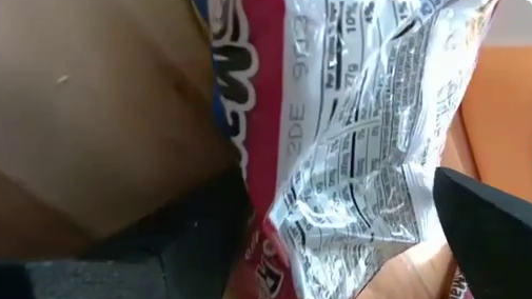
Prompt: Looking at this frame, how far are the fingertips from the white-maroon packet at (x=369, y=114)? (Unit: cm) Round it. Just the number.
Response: 4

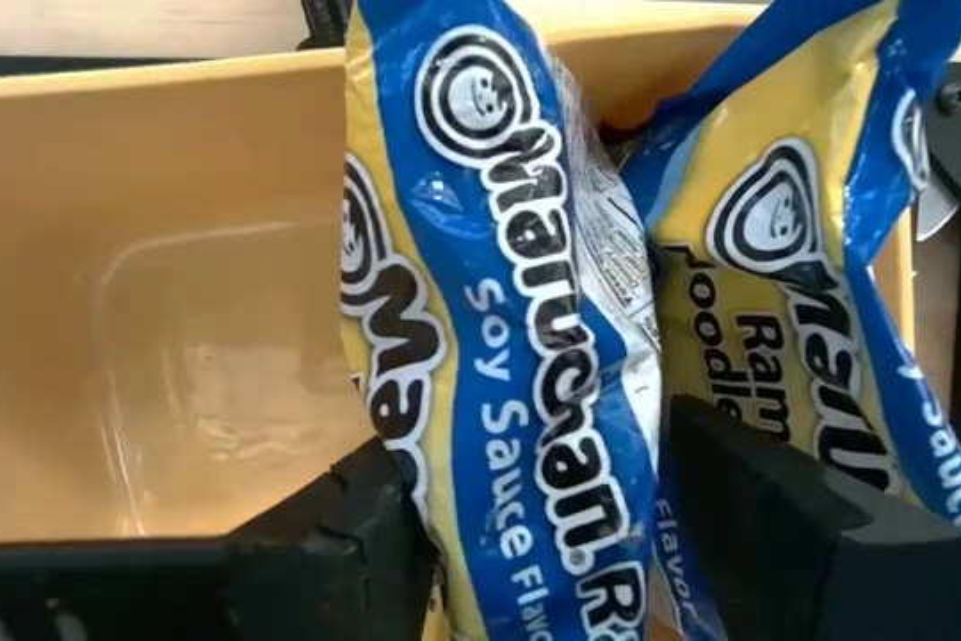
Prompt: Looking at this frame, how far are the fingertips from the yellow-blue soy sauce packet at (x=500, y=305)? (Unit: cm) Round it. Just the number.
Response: 5

